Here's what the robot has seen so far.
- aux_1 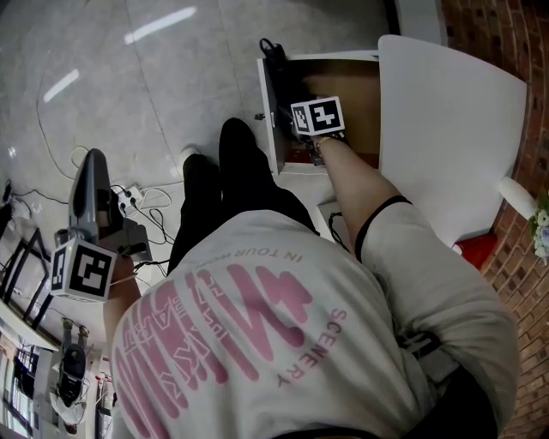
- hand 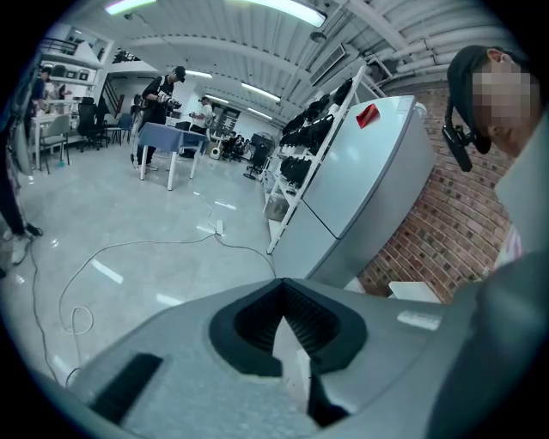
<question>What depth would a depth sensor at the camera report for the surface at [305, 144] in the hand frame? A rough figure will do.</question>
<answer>1323 millimetres</answer>
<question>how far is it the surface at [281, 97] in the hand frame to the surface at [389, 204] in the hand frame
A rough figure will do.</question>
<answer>4820 millimetres</answer>
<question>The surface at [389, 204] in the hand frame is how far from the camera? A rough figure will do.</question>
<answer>579 millimetres</answer>
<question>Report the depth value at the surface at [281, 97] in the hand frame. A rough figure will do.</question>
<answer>3306 millimetres</answer>
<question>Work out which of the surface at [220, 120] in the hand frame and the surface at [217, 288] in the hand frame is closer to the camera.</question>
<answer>the surface at [217, 288] in the hand frame</answer>
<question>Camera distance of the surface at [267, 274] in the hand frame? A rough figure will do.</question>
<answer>1124 millimetres</answer>
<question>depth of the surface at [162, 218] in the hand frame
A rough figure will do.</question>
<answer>1091 millimetres</answer>
